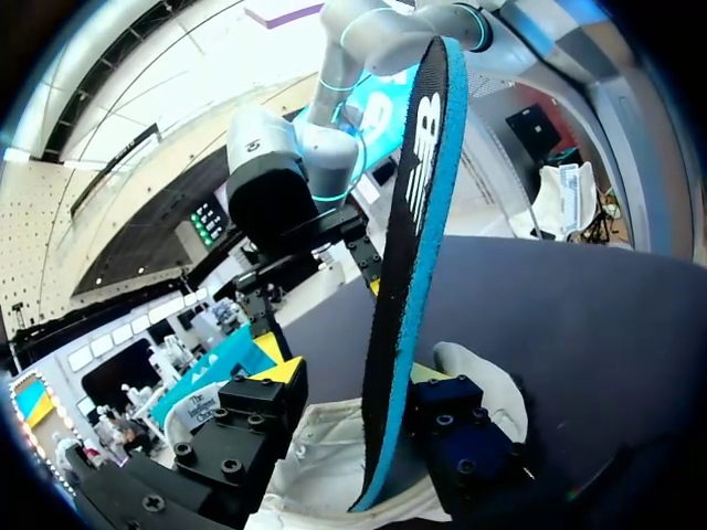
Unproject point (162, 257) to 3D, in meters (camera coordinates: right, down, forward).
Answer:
(-6.059, -0.407, 5.716)

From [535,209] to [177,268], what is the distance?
8394 millimetres

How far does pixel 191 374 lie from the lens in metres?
0.57

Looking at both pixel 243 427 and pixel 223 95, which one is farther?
pixel 223 95

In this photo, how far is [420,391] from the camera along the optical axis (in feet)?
0.24

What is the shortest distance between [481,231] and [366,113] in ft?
7.04

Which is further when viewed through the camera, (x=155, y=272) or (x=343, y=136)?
(x=155, y=272)

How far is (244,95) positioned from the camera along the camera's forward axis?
12.876 ft

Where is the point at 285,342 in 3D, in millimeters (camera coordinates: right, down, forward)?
(-55, 61, 185)

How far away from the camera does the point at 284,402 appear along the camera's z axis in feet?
0.27

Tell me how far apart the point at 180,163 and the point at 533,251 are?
254.13 inches

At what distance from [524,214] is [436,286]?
3.619 feet

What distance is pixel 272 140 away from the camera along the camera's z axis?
0.760 ft

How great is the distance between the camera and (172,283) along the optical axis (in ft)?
19.59

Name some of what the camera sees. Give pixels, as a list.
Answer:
- insole [415,255]

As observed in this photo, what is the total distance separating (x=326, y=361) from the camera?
0.45m

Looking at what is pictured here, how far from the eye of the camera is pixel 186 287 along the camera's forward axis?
6.21m

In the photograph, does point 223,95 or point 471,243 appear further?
point 223,95
